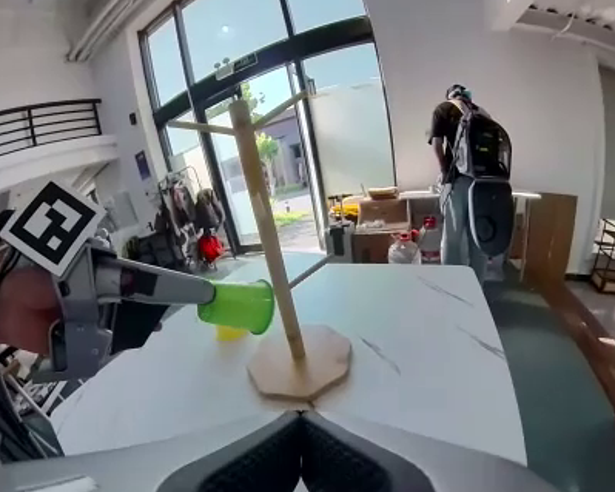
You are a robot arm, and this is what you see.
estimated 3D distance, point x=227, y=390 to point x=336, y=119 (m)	3.04
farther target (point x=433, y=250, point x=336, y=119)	point x=336, y=119
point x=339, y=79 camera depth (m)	2.58
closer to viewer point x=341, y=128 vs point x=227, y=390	point x=227, y=390
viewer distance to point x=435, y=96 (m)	2.09
